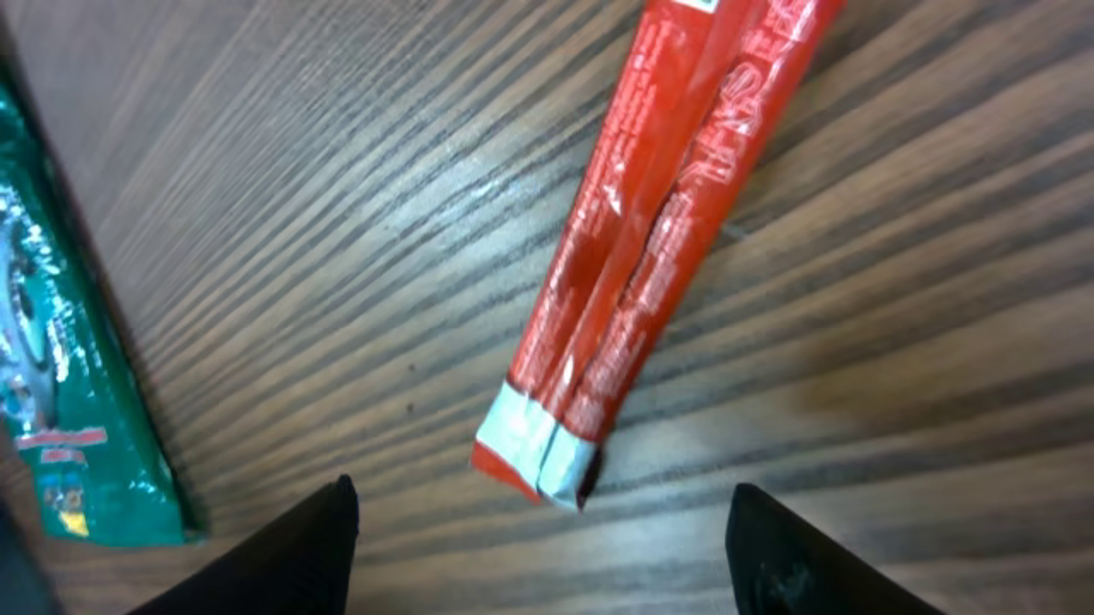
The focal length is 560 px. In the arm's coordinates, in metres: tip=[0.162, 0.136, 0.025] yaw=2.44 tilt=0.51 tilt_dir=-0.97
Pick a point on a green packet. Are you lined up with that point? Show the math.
Green packet: at (81, 434)
Where the gripper would land: (603, 436)
Error right in the picture: about -0.254 m
Error up in the picture: about -0.070 m
Picture right, in the arm's axes = (cos(yaw), sin(yaw)) = (cos(2.44), sin(2.44)) = (-0.764, 0.645)
Picture up, in the arm's axes = (-sin(yaw), cos(yaw)) = (-0.645, -0.764)
Move = error right * picture right + error up * picture up = -0.254 * (-0.764, 0.645) + (-0.070) * (-0.645, -0.764) = (0.239, -0.110) m
Goal = tip + move = (0.162, 0.136) + (0.239, -0.110) = (0.401, 0.026) m
Length of the move = sqrt(0.239^2 + (-0.110)^2) = 0.263 m
Lined up (within 0.02 m)? 0.263 >= 0.02, so no
